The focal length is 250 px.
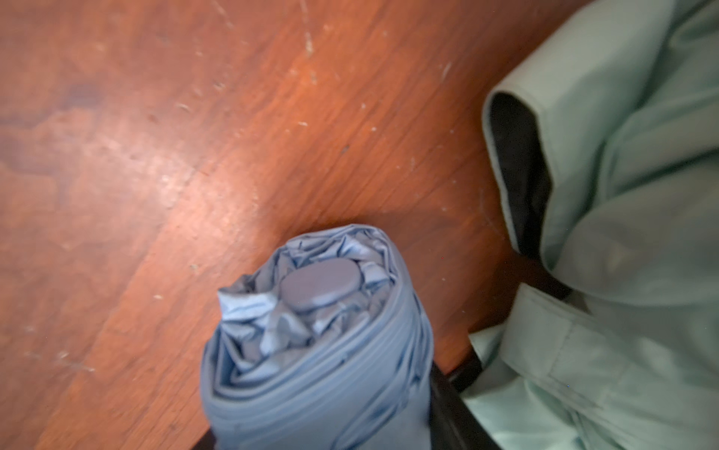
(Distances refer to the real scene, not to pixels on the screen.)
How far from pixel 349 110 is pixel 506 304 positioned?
0.103 meters

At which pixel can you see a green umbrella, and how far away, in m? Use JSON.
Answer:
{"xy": [622, 233], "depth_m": 0.054}

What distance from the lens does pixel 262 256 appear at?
0.292ft

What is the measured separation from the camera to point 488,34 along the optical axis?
0.239 feet

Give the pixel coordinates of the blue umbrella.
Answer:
(318, 351)

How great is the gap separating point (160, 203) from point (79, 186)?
2.2 cm

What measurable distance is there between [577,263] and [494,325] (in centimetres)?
6.0

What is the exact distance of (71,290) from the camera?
8.5 cm

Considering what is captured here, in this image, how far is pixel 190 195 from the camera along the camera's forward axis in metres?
0.079

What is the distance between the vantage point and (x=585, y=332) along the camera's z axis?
0.076m

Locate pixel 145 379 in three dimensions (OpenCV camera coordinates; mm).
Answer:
(-82, 60, 102)

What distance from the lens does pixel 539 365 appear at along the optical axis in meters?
0.087

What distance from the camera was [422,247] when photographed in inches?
3.75

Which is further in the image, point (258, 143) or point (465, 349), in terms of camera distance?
point (465, 349)

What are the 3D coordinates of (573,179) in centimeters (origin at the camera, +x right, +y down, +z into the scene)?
(5.6, -0.9, 6.1)

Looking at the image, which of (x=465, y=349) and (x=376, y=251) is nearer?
(x=376, y=251)

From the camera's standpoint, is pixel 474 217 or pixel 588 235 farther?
pixel 474 217

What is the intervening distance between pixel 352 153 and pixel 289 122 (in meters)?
0.021

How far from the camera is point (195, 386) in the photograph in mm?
106
